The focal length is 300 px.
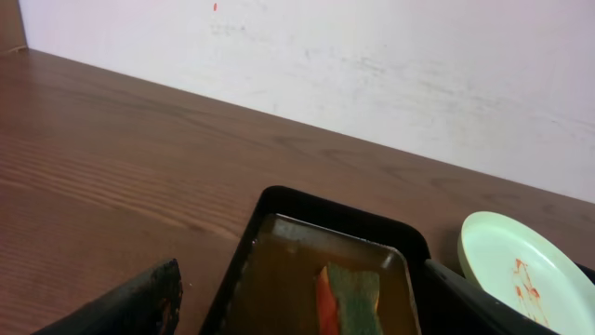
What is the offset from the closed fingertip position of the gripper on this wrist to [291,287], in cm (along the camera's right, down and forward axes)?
(-0.7, 7.6, 18.3)

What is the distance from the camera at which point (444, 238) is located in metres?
0.406

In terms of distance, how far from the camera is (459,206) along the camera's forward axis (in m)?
0.490

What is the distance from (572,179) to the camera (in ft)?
2.068

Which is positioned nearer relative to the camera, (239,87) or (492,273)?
(492,273)

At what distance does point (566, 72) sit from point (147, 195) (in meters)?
0.686

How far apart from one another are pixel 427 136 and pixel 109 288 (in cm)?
56.6

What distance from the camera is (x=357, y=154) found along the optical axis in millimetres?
552

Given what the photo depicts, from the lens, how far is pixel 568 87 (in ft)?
1.751

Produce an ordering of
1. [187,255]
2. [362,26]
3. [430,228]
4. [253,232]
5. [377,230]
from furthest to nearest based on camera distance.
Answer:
[362,26], [430,228], [377,230], [253,232], [187,255]

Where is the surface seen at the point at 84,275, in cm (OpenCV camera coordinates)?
(-17.3, 8.6, 24.0)

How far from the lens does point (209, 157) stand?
1.386ft

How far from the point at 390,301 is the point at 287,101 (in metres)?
0.401

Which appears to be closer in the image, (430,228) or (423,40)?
(430,228)

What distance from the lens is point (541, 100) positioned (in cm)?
54.9

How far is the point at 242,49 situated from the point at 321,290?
17.00 inches

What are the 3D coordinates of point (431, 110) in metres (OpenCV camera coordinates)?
(0.249, -0.110, 0.570)

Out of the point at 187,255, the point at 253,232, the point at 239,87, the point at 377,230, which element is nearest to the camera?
the point at 187,255

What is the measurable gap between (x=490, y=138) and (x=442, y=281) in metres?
0.621

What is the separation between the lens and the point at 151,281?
0.080 metres

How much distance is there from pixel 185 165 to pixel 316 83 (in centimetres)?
28.6

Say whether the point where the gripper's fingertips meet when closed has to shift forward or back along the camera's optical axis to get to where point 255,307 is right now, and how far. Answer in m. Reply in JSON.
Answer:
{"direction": "forward", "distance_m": 0.157}

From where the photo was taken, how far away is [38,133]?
370 millimetres

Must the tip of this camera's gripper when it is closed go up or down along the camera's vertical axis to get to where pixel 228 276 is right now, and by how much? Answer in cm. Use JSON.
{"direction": "down", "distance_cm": 5.1}

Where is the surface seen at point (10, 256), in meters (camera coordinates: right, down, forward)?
(-0.229, 0.070, 0.237)

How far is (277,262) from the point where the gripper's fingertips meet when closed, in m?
0.212

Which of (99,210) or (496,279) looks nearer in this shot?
(99,210)
